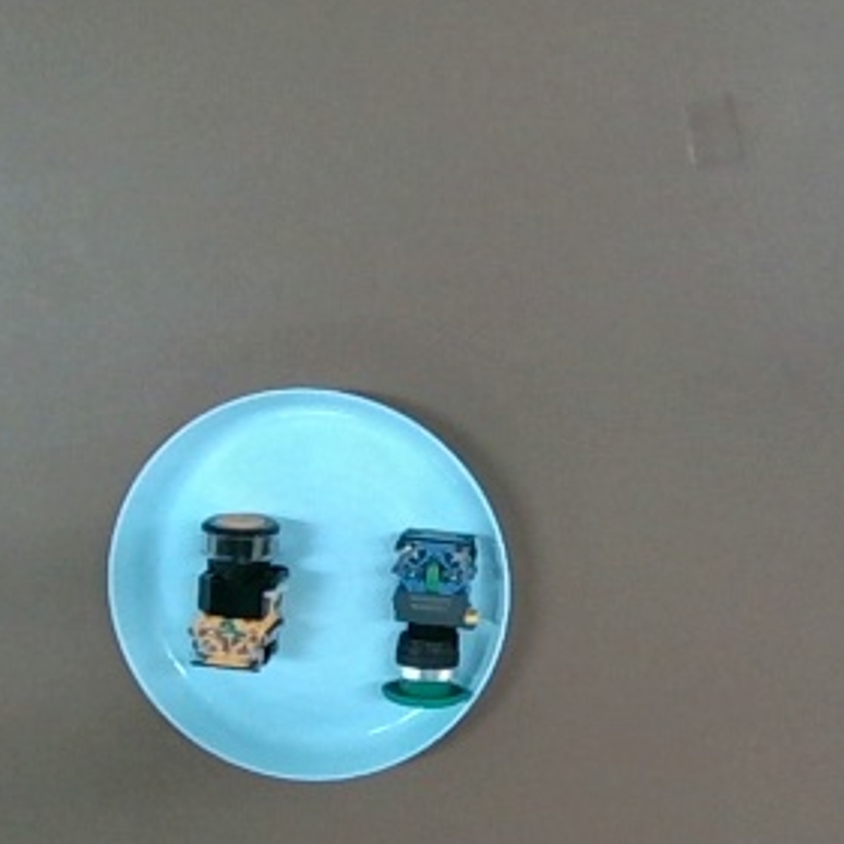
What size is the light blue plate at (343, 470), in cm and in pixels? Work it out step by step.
True size ≈ 18.3 cm
Opposite edges: (109, 584), (509, 584)
Size in the image = 509 − 109 = 400 px
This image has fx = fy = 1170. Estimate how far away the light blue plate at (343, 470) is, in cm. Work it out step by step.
Depth = focal length × true size ÷ size in the image = 1170 × 18.3 ÷ 400 = 53.5 cm
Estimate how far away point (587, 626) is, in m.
0.552
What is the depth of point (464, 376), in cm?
53.7
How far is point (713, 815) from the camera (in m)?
0.563
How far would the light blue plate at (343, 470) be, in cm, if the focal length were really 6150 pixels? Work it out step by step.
Depth = focal length × true size ÷ size in the image = 6150 × 18.3 ÷ 400 = 281.4 cm
